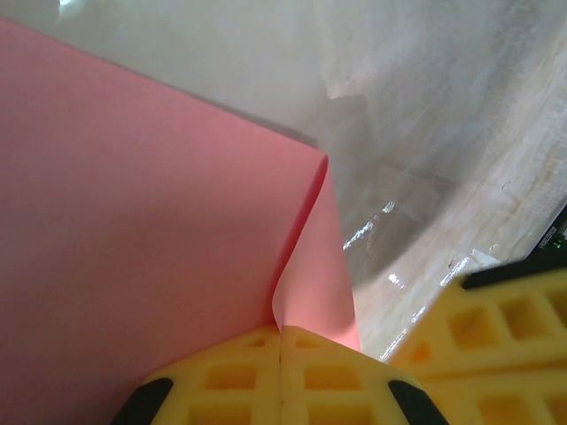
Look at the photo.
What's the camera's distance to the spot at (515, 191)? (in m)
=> 0.221 m.
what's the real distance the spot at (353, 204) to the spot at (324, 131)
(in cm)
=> Looks like 2.7 cm.
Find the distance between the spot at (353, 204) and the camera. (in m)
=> Depth: 0.094 m.
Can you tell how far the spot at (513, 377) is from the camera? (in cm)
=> It's 7.0 cm away.
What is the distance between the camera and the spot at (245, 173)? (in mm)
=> 64 mm from the camera.
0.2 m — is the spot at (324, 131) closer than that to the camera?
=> Yes
